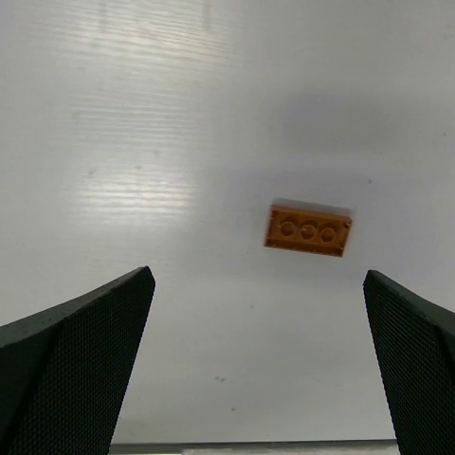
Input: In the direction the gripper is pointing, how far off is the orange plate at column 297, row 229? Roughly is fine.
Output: 104 mm
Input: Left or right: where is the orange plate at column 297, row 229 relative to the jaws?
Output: Right
